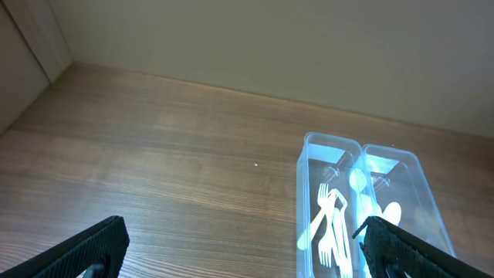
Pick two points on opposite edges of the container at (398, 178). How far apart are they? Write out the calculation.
Real size ≈ 10.8 cm
Edge pixels: (382, 211), (431, 192)
Apparent size = sqrt((431 - 382)^2 + (211 - 192)^2) = 53 px
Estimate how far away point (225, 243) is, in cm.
49.1
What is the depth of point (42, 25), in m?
0.628
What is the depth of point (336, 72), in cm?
68.2
